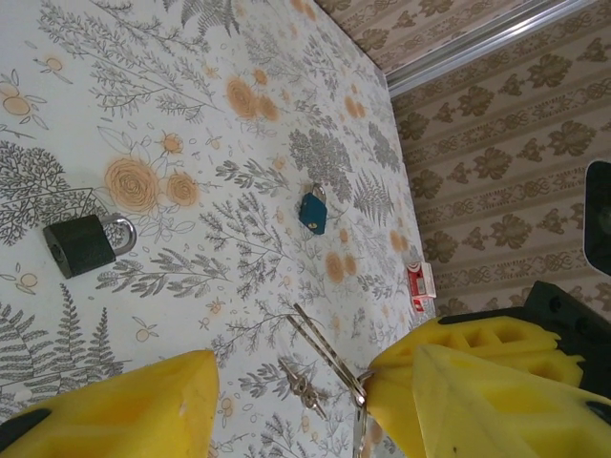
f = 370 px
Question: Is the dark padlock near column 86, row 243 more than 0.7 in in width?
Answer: yes

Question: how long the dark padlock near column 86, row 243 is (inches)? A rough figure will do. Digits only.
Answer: 2

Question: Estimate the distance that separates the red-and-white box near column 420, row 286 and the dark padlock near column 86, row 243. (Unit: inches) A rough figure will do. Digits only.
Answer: 21

